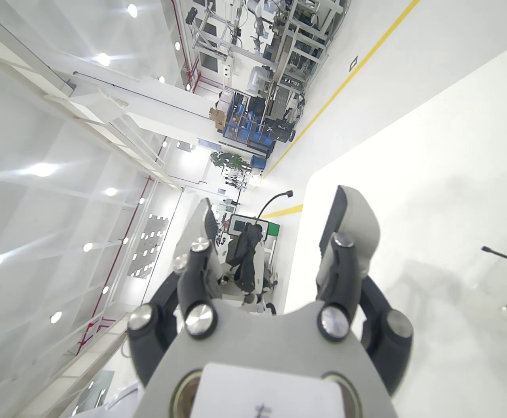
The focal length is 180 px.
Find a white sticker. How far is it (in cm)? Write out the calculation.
Location: (229, 391)
Endpoints: (197, 390), (340, 390)
Span in pixels = 340 − 197 = 143 px
True span ≈ 3.6 cm
Depth = focal length × true span / span in pixels = 180 × 3.6 / 143 = 4.5 cm
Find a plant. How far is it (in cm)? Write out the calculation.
Location: (220, 160)
Endpoints: (210, 158), (244, 162)
Span in pixels = √((244 − 210)² + (162 − 158)²) = 34 px
True span ≈ 122.1 cm
Depth = focal length × true span / span in pixels = 180 × 122.1 / 34 = 646.4 cm
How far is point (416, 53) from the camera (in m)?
1.223
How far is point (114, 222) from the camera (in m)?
5.578
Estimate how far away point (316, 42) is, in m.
3.141
